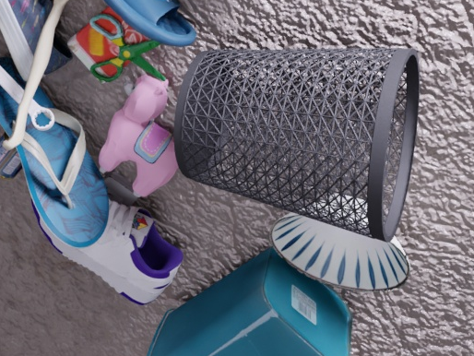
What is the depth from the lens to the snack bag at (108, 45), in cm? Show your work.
Opposite edges: (86, 23), (161, 79)
Real size across the view ≈ 12.4 cm
Size in pixels = √((161 − 86)² + (79 − 23)²) = 94 px
Focal length ≈ 850 px
Distance = focal length × real size ÷ size in pixels = 850 × 12.4 ÷ 94 = 112.1 cm
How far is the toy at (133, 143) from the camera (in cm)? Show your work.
Opposite edges: (168, 83), (130, 188)
Real size across the view ≈ 15.2 cm
Size in pixels = √((168 − 130)² + (188 − 83)²) = 112 px
Distance = focal length × real size ÷ size in pixels = 850 × 15.2 ÷ 112 = 115.4 cm
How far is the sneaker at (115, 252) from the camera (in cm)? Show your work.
Opposite edges: (35, 206), (162, 293)
Real size across the view ≈ 21.8 cm
Size in pixels = √((162 − 35)² + (293 − 206)²) = 154 px
Distance = focal length × real size ÷ size in pixels = 850 × 21.8 ÷ 154 = 120.3 cm
